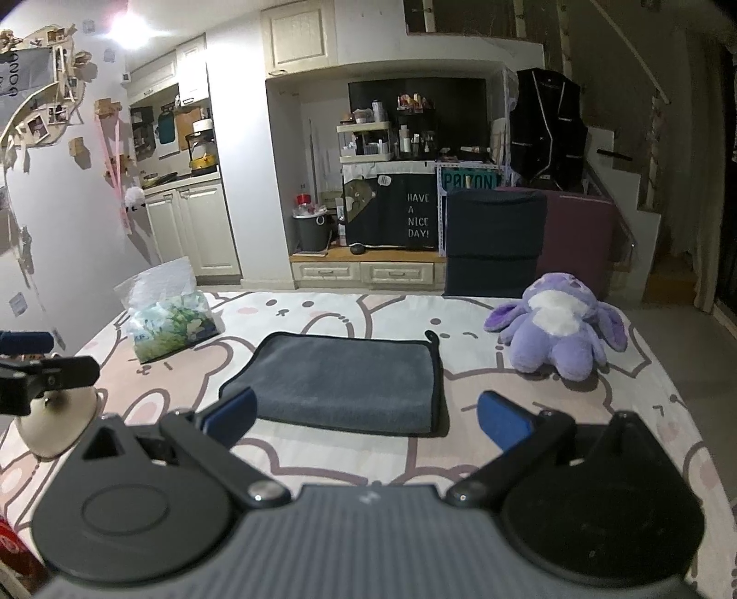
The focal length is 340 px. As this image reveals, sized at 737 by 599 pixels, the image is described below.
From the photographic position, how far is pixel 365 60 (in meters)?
1.57

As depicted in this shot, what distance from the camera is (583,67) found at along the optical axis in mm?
1330

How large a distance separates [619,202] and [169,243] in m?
3.40

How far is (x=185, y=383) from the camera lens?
50.7 centimetres

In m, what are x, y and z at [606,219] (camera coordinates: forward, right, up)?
(1.565, 1.370, 0.539)

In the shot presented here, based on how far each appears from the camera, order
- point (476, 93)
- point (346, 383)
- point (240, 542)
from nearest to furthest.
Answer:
point (240, 542)
point (346, 383)
point (476, 93)

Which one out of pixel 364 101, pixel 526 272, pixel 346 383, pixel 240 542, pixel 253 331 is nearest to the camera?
pixel 240 542

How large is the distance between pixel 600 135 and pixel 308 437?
219.0 cm

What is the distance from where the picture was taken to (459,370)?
1.633 ft

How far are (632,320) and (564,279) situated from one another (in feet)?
6.36

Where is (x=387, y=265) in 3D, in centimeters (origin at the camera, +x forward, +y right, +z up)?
(224.2, 12.4, 31.5)

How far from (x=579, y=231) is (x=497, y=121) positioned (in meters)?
0.88

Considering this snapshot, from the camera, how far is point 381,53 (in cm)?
153.6

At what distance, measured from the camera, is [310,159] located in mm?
2394

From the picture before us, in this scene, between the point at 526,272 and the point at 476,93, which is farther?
the point at 476,93

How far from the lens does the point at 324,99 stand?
7.046 ft

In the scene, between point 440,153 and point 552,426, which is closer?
point 552,426

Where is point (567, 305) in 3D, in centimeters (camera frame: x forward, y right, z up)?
(48.5, 32.0, 1.3)

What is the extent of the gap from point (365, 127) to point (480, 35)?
93.4cm

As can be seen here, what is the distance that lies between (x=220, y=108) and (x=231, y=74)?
0.25m

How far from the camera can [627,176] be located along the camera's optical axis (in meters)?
1.57

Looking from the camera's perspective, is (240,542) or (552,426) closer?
(240,542)

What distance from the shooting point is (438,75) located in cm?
189.4
